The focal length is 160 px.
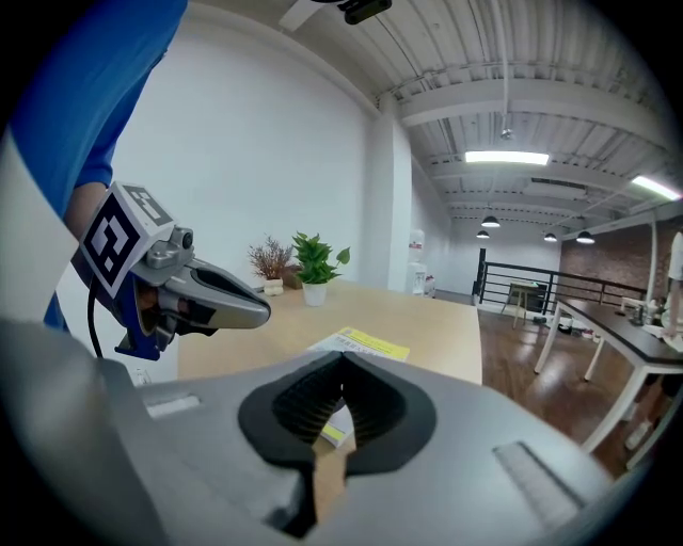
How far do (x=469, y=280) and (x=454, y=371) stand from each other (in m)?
5.64

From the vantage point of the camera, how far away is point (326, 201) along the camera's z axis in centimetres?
116.5

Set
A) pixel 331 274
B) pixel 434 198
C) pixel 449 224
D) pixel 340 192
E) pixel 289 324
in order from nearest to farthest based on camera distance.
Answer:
pixel 289 324 < pixel 331 274 < pixel 340 192 < pixel 434 198 < pixel 449 224

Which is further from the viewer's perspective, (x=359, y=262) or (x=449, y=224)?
(x=449, y=224)

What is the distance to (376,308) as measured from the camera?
649 mm

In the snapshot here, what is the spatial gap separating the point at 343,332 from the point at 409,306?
0.40m

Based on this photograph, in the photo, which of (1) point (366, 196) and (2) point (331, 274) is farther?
(1) point (366, 196)

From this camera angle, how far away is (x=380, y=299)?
0.79 m

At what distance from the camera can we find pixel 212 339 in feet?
1.10

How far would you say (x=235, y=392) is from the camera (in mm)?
44

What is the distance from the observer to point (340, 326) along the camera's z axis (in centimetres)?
48.5

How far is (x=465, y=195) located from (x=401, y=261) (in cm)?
404.7

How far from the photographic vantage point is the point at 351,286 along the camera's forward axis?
1045 millimetres

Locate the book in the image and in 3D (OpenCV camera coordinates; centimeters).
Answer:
[361,344], at (4.2, 17.5, 36.3)

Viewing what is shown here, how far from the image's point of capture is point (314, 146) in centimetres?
99.7

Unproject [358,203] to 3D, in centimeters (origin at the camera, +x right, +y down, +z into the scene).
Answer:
(13.8, -65.7, 145.1)

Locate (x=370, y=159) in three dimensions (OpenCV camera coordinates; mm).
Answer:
(292, -1209, 1500)

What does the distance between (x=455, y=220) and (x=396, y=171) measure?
461.2cm
